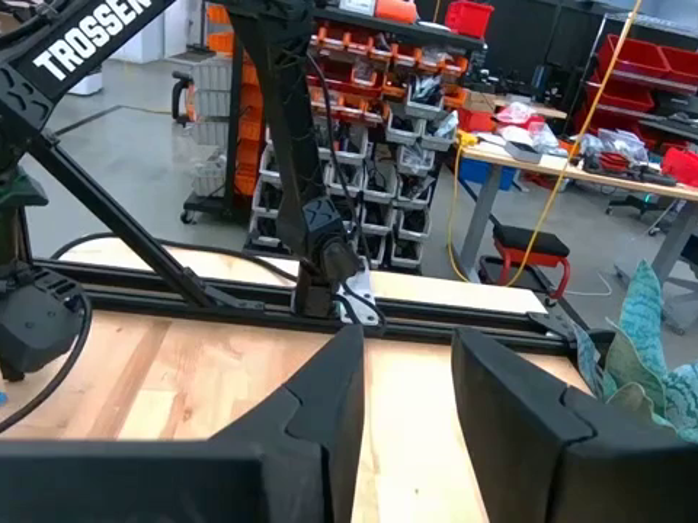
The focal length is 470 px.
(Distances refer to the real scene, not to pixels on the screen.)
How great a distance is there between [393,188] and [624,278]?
1882 mm

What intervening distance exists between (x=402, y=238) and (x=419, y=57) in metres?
0.827

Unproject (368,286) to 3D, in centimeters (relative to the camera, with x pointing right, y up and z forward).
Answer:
(2.7, -3.5, 63.6)

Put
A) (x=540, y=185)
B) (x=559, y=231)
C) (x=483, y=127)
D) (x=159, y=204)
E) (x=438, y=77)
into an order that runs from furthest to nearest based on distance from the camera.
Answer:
(x=540, y=185), (x=559, y=231), (x=159, y=204), (x=483, y=127), (x=438, y=77)

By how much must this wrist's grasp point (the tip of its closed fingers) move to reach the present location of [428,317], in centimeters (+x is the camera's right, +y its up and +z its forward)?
(9.9, -6.0, 54.7)

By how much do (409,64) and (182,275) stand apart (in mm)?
1667

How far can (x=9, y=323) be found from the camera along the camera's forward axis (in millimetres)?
364

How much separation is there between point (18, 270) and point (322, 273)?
29.9cm

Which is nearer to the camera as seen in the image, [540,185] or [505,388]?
[505,388]

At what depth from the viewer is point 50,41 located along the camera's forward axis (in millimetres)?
319

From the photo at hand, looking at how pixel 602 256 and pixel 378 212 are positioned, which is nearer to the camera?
pixel 378 212

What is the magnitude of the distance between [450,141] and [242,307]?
1664mm

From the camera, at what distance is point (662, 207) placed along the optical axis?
410.3 centimetres

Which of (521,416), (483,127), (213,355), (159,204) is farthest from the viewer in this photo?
(159,204)

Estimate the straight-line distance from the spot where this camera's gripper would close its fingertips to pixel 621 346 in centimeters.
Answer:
29.0

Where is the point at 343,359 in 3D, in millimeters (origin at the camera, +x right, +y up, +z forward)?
(-1, -18, 84)

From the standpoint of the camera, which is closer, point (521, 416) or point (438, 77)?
point (521, 416)

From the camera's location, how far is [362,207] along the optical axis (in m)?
2.208

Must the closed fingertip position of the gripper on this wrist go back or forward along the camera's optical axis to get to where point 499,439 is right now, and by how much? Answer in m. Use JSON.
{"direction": "back", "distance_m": 0.033}

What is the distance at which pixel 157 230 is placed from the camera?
2480 mm

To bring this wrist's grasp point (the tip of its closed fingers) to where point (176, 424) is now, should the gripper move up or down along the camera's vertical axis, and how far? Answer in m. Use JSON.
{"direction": "down", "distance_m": 0.135}

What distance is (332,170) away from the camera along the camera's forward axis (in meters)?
2.114

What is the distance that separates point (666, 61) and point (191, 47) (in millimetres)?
5129

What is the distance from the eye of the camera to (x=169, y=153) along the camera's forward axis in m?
3.587

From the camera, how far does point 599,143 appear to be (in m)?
2.322

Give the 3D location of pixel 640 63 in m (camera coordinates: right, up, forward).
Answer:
(2.534, 1.726, 3.972)

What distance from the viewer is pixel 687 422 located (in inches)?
13.13
